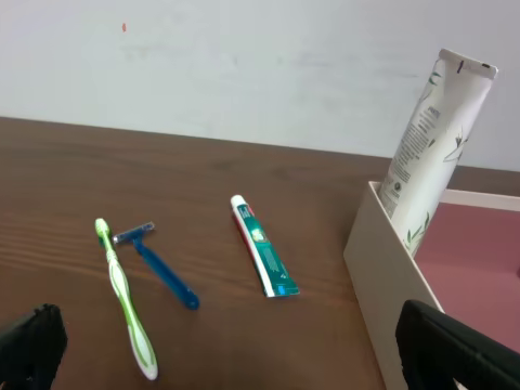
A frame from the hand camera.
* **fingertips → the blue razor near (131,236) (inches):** 11.4
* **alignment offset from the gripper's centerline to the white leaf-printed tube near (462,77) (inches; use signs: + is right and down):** (6.5, -1.6)
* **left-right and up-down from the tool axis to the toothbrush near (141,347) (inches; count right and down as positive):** (-2.3, 5.4)
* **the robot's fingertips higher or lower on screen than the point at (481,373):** higher
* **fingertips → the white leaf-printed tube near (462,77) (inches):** 9.8
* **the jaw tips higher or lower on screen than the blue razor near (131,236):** lower
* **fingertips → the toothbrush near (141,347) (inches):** 7.3
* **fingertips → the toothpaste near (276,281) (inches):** 9.4
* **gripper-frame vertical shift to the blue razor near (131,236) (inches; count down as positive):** 5.1
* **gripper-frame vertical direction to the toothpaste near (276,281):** down
